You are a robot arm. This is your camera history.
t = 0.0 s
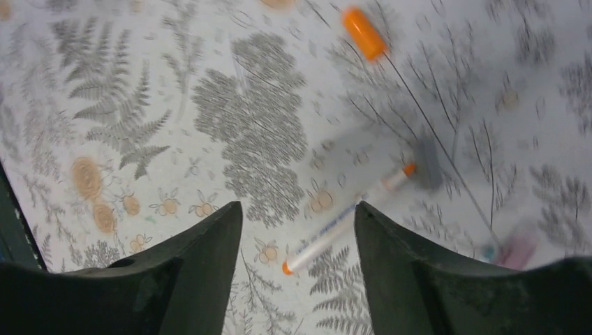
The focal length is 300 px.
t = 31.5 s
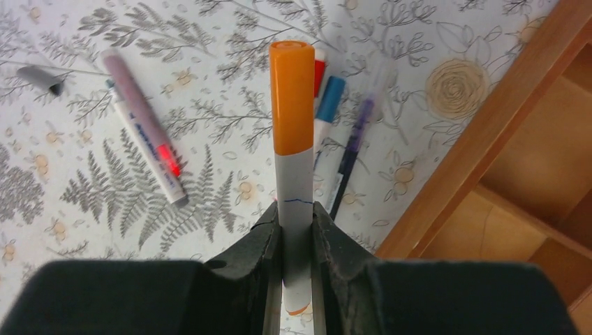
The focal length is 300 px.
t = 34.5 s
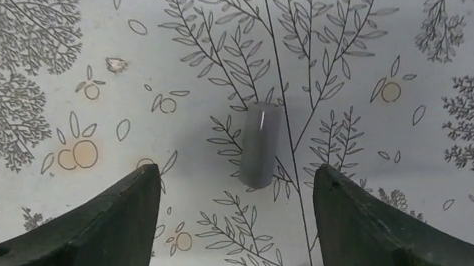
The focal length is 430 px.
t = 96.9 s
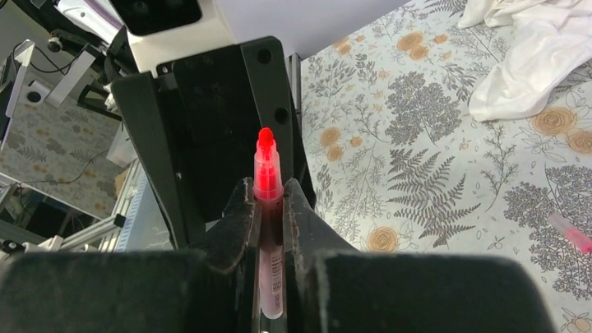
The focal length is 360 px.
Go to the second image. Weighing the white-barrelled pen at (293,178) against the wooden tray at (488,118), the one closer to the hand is the white-barrelled pen.
